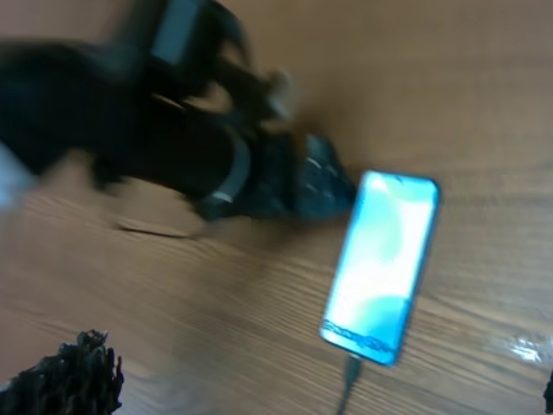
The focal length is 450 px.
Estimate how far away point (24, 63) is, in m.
0.210
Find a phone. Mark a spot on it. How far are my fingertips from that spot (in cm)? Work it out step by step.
Where the fingertips would meet: at (344, 365), depth ≈ 9.5 cm
Phone: at (397, 201), depth ≈ 39.7 cm
Ahead = object depth − fingertip depth = 39.7 − 9.5 = 30.2 cm
Right of the fingertips ≈ 4.6 cm
Down from the fingertips ≈ -3.3 cm
Total distance = √(ahead² + right² + down²) = √(30.2² + 4.6² + (-3.3)²) = 30.7 cm
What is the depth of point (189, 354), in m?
0.488
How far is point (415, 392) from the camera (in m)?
0.354
